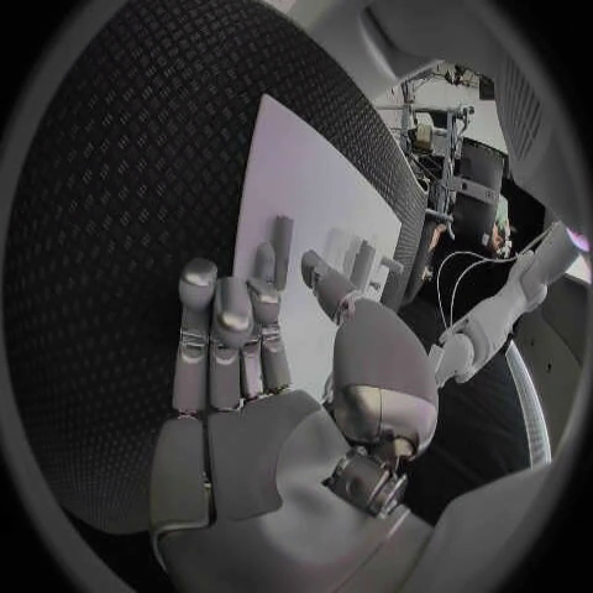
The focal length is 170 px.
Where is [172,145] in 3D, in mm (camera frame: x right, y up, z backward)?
(-73, 73, -70)

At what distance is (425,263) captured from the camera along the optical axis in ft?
4.13

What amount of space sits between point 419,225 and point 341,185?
0.58 metres

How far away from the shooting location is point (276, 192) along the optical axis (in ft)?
0.40

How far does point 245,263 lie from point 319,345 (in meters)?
0.17

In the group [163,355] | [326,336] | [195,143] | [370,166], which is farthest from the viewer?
[326,336]

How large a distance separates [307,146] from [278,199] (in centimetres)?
4.9

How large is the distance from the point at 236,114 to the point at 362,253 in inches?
7.24

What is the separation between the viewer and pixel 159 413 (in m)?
0.12

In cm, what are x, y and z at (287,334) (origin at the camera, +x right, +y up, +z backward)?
(-0.5, -3.5, -18.8)

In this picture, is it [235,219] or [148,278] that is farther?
[235,219]

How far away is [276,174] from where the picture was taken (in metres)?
0.12

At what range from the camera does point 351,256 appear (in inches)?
8.77

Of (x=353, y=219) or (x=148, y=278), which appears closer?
(x=148, y=278)

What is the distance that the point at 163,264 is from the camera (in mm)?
92

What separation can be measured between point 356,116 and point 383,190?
12.7 cm

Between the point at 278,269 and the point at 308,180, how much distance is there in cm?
7.2

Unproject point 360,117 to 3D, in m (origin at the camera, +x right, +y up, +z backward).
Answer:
(0.085, 0.177, -0.152)

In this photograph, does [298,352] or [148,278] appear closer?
[148,278]

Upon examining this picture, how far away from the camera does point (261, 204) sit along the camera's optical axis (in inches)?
4.69

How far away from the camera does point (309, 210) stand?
5.95 inches

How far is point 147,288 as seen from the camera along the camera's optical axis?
88 millimetres

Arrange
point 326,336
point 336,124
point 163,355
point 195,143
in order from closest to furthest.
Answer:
point 195,143
point 163,355
point 336,124
point 326,336
